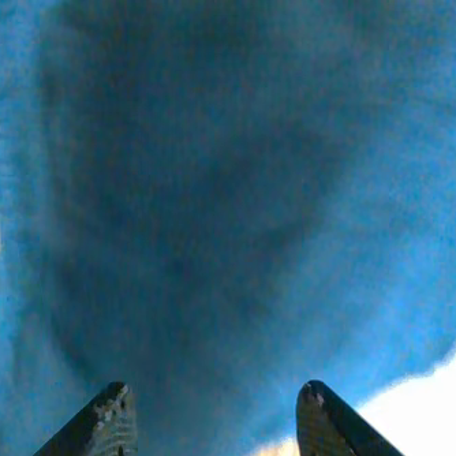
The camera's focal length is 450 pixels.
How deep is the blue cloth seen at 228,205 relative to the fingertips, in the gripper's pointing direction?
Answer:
11.5 cm
